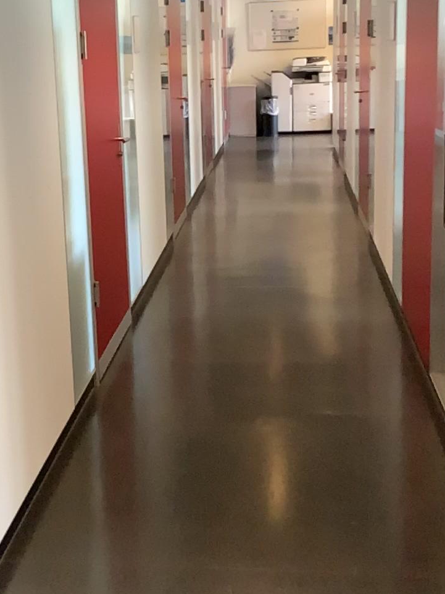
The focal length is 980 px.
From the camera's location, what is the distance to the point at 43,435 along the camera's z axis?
3.68 metres

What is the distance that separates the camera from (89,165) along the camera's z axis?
458cm

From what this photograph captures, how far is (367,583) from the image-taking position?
2.95 metres

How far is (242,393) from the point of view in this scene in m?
4.45

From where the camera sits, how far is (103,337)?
4.93m

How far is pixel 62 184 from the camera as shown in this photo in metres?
3.85

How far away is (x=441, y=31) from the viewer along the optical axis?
3.67 m

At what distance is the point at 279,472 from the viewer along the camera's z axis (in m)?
3.66

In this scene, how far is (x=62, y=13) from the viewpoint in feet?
13.2

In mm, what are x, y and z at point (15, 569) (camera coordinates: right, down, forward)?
(-631, 829, 3018)

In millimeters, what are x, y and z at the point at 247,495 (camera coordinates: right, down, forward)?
(83, 686, 3487)

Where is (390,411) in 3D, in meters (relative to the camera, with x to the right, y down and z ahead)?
(0.70, 0.48, 4.22)
